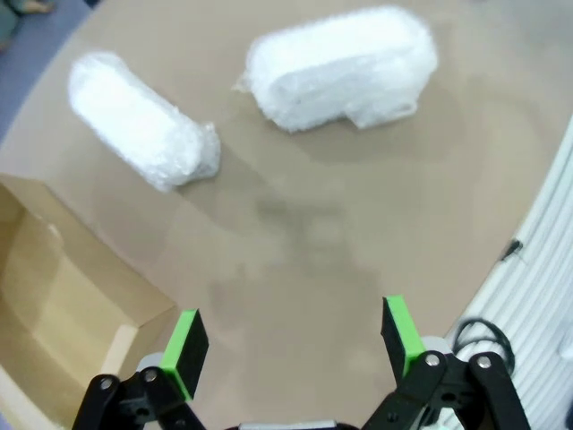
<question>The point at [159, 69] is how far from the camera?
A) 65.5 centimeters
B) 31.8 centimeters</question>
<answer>B</answer>
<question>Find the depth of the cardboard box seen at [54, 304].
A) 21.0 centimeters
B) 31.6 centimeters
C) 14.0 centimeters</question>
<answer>B</answer>
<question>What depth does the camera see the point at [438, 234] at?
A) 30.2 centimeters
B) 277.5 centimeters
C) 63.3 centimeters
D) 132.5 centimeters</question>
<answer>A</answer>
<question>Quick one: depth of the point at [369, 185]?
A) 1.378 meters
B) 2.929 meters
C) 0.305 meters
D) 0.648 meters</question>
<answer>C</answer>
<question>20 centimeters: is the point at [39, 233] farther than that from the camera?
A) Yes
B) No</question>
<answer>A</answer>
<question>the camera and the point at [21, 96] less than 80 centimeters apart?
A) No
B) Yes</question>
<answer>A</answer>
